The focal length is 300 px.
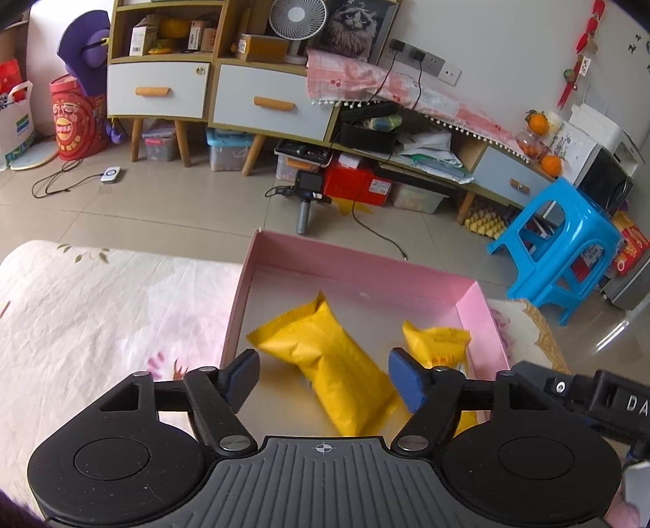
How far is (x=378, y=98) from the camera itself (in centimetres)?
79.2

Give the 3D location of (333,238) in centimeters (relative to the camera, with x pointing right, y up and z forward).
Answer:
(2.5, 12.9, 90.8)

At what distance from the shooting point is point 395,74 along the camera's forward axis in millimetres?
807

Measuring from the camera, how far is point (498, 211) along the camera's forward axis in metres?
1.287

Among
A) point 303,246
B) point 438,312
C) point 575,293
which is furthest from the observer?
point 575,293

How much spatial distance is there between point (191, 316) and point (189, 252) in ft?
1.781

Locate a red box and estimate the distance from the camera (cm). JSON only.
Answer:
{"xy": [357, 187], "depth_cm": 102.4}

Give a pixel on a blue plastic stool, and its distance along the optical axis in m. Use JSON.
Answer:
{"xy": [556, 243], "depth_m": 0.800}

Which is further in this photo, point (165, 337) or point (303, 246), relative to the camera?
point (303, 246)

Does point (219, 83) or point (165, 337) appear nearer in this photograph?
point (165, 337)

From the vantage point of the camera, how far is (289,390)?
0.741 feet

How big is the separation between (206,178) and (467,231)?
105.2 cm

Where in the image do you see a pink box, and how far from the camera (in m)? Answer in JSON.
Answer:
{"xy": [357, 263], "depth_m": 0.302}

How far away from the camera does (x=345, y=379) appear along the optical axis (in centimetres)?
19.8

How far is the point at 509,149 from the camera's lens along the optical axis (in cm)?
88.2

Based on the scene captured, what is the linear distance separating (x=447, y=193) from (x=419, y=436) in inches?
45.22

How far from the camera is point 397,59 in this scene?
2.896ft

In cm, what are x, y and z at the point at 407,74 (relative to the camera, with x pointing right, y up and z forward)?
(31.2, 78.7, 92.8)

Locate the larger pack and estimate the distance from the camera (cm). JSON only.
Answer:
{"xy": [329, 365], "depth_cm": 19.8}

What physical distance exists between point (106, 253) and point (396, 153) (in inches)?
35.92

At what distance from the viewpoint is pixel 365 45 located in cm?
84.7
